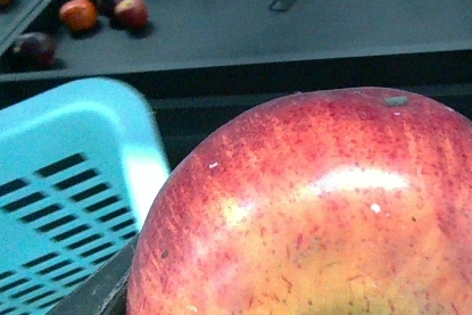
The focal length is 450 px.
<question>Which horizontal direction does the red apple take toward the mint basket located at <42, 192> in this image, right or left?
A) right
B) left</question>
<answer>B</answer>
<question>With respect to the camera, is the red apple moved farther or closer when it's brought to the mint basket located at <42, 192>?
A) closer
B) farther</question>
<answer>B</answer>
